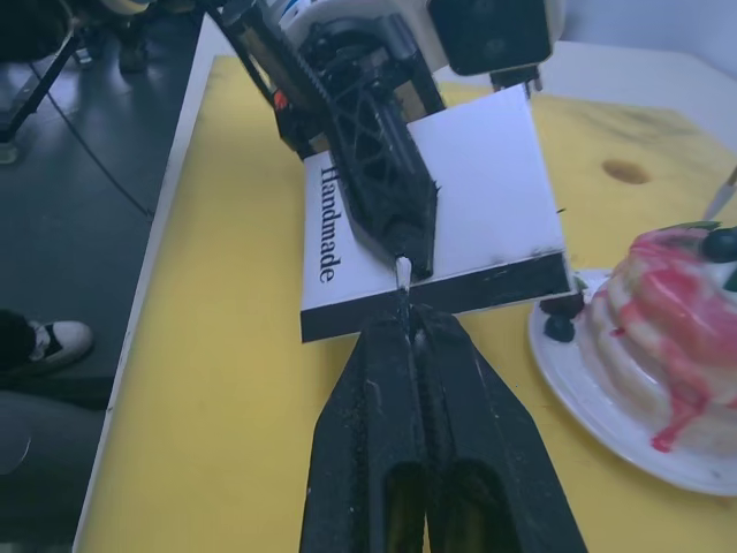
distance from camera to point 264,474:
0.165 metres
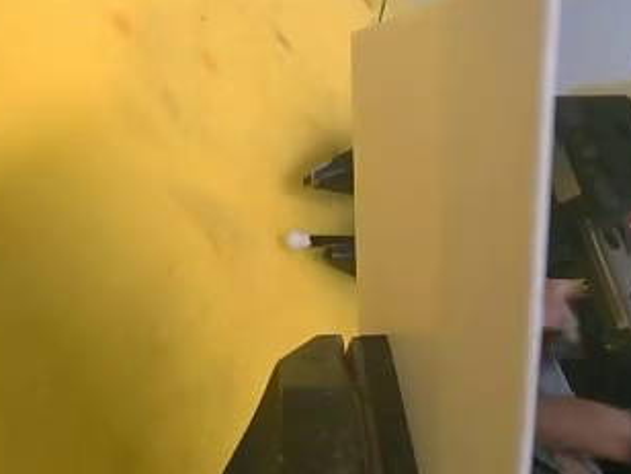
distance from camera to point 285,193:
0.220 metres
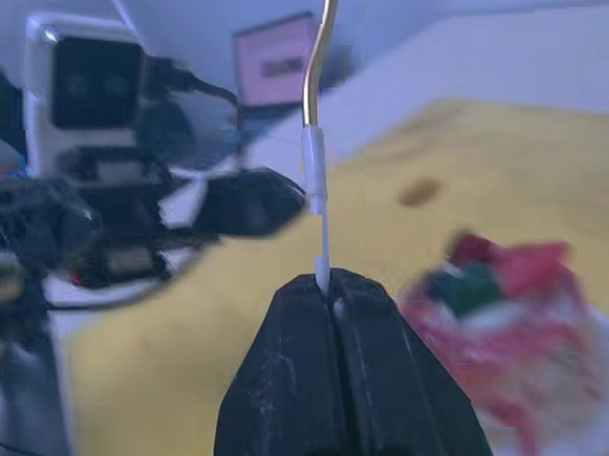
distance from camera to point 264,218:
0.207 metres
